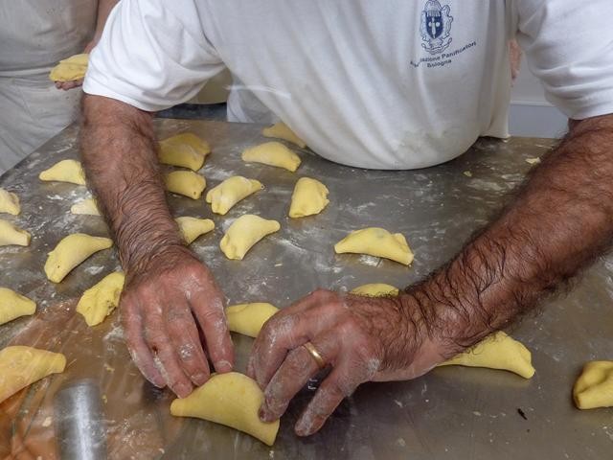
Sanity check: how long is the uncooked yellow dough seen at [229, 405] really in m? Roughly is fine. 0.08 m
